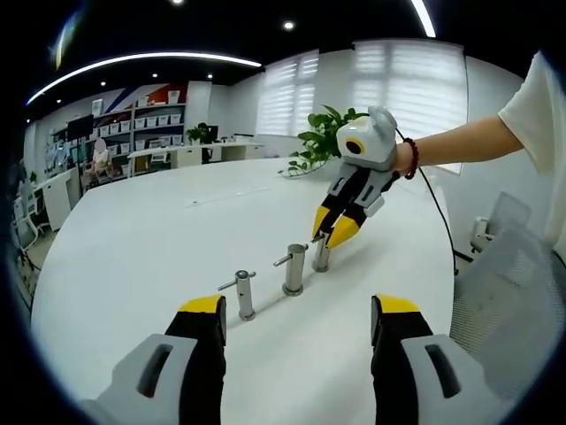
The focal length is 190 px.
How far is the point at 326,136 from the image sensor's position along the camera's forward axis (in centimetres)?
77.9

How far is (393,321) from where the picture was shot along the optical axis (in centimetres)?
7.1

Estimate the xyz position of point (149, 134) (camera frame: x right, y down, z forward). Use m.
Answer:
(-3.712, -2.058, 3.291)

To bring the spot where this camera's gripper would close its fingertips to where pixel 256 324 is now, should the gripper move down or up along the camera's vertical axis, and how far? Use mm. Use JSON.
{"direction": "down", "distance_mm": 57}

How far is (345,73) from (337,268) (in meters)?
3.065

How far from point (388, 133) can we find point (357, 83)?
278.2 cm

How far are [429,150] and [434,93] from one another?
2361 mm

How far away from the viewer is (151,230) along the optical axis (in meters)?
0.297

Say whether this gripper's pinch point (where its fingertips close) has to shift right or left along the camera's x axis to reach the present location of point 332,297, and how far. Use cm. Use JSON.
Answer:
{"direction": "right", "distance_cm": 4.2}

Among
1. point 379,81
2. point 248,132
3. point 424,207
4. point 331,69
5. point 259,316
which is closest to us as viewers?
point 259,316

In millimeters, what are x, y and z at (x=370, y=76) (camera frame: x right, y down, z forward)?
(1064, -1971, 1951)

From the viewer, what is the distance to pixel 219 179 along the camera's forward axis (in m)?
0.684

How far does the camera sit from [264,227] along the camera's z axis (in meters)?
0.371

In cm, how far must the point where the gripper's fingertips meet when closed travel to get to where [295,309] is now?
9.6

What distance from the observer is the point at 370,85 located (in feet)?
6.617

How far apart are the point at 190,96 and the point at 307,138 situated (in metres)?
5.023

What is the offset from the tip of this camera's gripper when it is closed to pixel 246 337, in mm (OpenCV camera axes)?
(-53, 64, 38)

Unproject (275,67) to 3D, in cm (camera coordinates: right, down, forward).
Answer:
(-45.6, -328.7, 318.6)

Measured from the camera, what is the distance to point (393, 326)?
0.222 ft

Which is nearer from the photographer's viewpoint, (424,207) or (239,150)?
(424,207)

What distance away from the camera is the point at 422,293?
0.220 m

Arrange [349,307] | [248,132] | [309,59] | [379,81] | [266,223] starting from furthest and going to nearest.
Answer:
[248,132] > [309,59] > [379,81] > [266,223] > [349,307]

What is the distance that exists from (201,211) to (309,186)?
411 millimetres

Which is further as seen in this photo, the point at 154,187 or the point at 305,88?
the point at 305,88

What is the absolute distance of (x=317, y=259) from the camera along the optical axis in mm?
259

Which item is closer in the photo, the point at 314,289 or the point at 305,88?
the point at 314,289

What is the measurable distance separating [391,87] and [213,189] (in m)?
2.565
